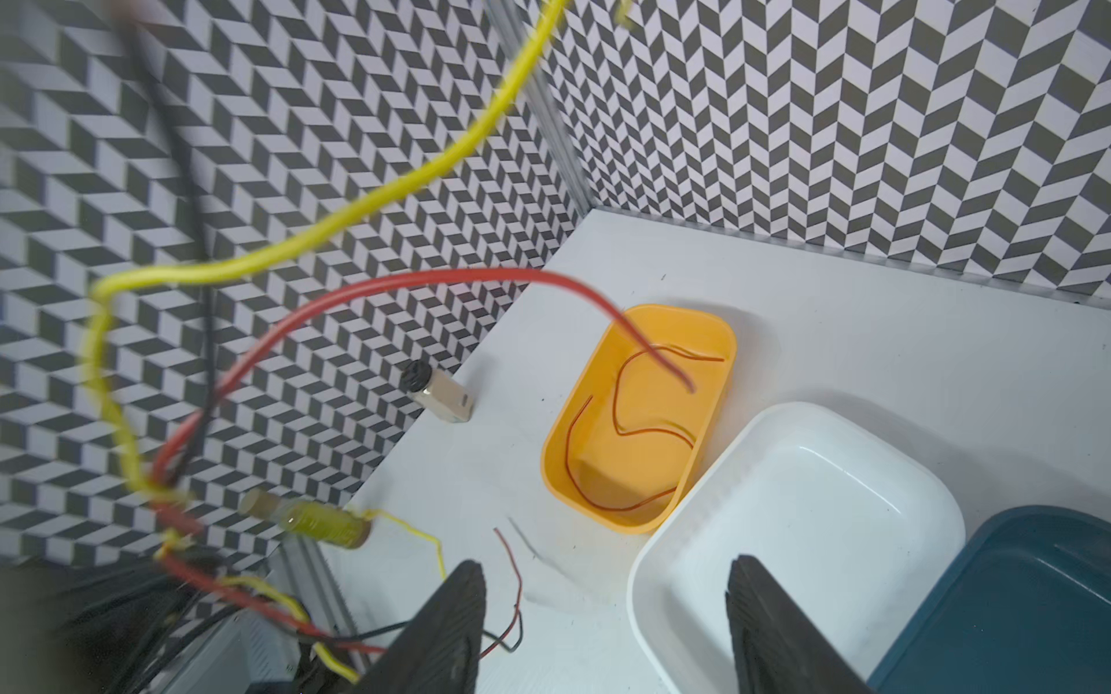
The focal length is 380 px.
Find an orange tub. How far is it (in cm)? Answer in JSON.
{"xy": [615, 468], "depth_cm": 47.4}
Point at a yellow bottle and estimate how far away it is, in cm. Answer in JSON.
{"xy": [314, 519], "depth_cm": 50.1}
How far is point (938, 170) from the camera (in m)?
0.38
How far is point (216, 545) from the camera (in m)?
0.56
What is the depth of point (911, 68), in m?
0.34
